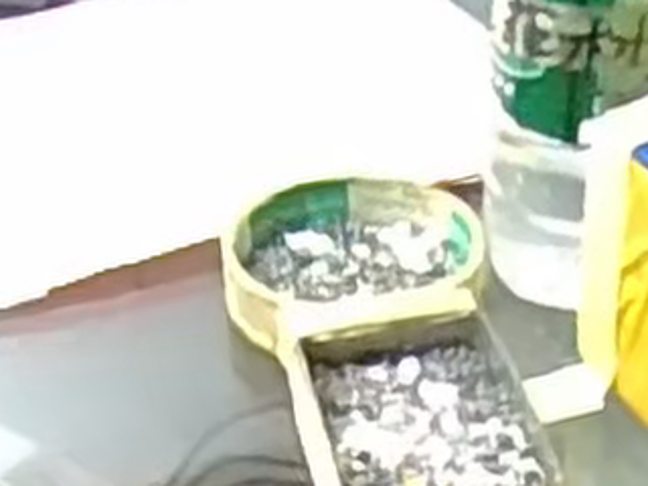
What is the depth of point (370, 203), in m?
0.479
